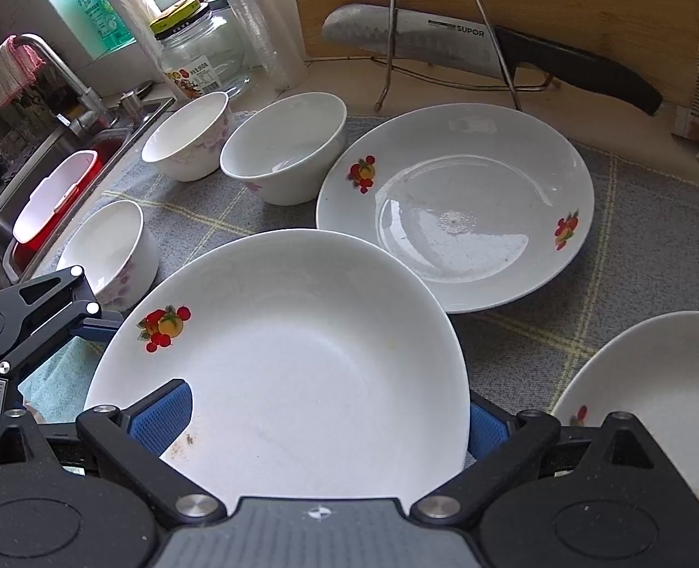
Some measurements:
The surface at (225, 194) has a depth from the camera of 37.3 centimetres.
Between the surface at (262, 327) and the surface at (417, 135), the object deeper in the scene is the surface at (417, 135).
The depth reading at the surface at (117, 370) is 16.3 centimetres.
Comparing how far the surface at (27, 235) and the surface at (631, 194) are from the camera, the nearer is the surface at (631, 194).
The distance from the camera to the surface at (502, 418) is 9.9 centimetres.
